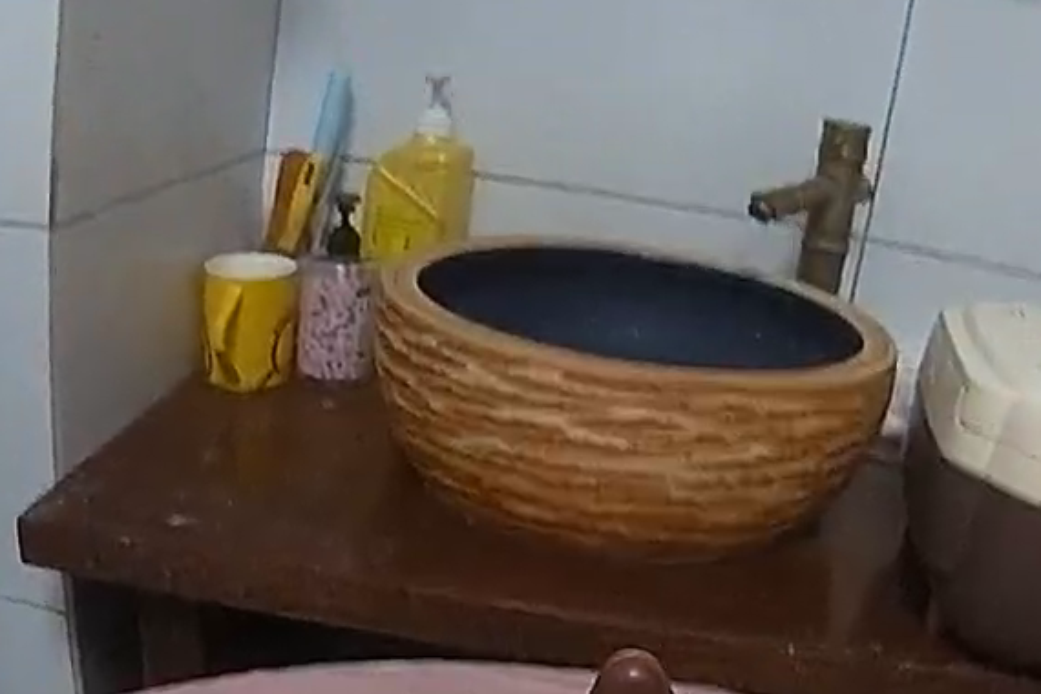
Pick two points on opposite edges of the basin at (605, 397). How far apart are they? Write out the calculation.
Real size ≈ 33.5 cm
Edges: (376, 362), (871, 438)
Apparent size = √((871 - 376)² + (438 - 362)²) = 501 px
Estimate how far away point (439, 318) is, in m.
0.70
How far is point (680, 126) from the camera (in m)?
1.00
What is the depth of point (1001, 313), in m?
0.78
